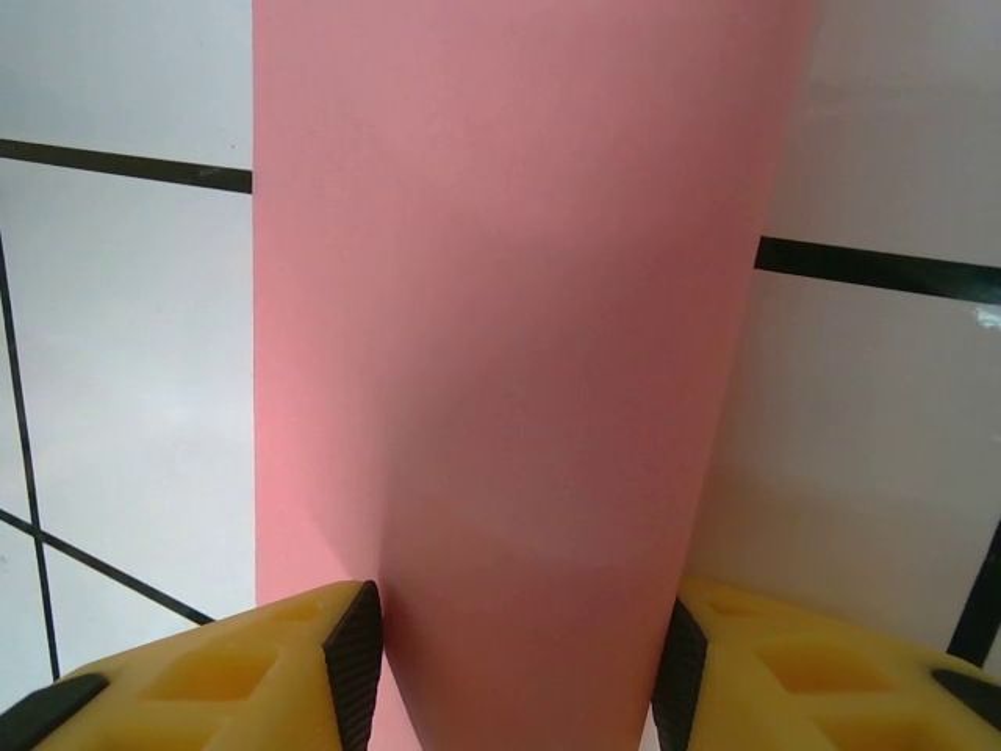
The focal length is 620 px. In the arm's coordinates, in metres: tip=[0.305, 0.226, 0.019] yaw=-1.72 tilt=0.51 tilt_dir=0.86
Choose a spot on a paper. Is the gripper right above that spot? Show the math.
Paper: at (501, 313)
Spot straight below the gripper: (513, 610)
Offset right in the image ≈ -0.001 m
Offset up in the image ≈ 0.044 m
Image right, in the arm's axes = (cos(yaw), sin(yaw)) = (cos(-1.72), sin(-1.72)) = (-0.149, -0.989)
Image up, in the arm's axes = (-sin(yaw), cos(yaw)) = (0.989, -0.149)
Move = offset right × image right + offset up × image up = -0.001 × (-0.149, -0.989) + 0.044 × (0.989, -0.149) = (0.044, -0.006) m
New position = tip + move = (0.305, 0.226) + (0.044, -0.006) = (0.349, 0.220) m
Length of the move = √(0.044² + (-0.006)²) = 0.044 m
Lined up (within 0.02 m)? 0.044 ≥ 0.02, so no
